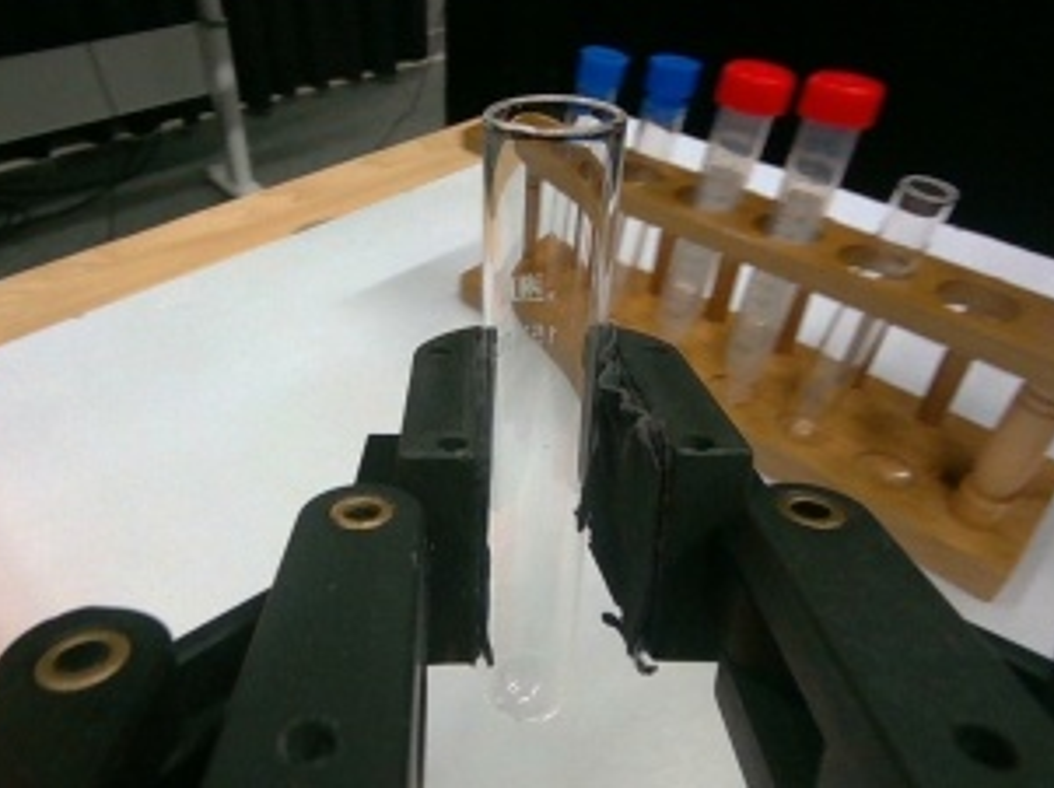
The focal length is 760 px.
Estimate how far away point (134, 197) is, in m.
1.798
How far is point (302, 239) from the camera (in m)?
0.413
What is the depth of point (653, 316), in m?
0.334
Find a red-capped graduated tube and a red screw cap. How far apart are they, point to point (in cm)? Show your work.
Red-capped graduated tube: at (842, 96), depth ~ 22.1 cm
Red screw cap: at (754, 85), depth ~ 23.1 cm
Difference across the image ~ 2.3 cm
Depth difference = 23.1 - 22.1 = 1.0 cm
Total distance = sqrt(difference across the image**2 + depth difference**2) = sqrt(2.3**2 + 1.0**2) = 2.5 cm
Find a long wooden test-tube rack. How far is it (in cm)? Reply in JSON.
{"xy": [957, 481], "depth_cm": 25.8}
